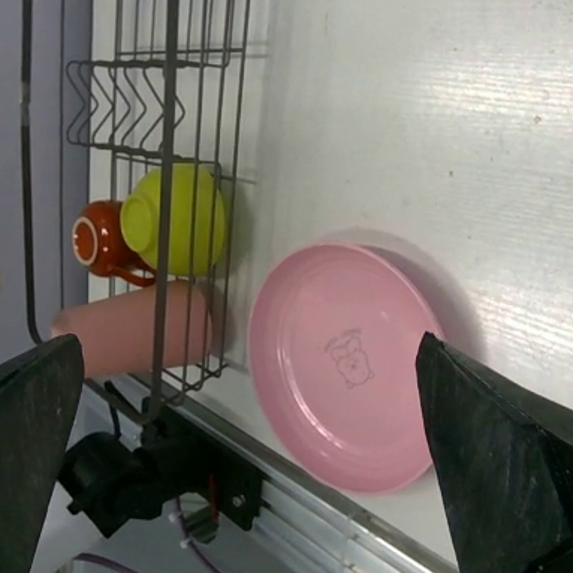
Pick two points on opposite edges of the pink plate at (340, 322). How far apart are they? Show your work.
Real size ≈ 19.7 cm
Edges: (332, 485), (351, 245)
Size in pixels = √((351 − 332)² + (485 − 245)²) = 241 px
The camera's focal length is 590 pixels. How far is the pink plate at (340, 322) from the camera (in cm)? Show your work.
Distance = focal length × real size ÷ size in pixels = 590 × 19.7 ÷ 241 = 48.2 cm
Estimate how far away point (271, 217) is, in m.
0.525
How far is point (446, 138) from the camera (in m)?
0.397
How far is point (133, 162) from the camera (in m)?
0.672
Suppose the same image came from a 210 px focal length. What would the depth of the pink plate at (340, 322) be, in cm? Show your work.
Distance = focal length × real size ÷ size in pixels = 210 × 19.7 ÷ 241 = 17.2 cm
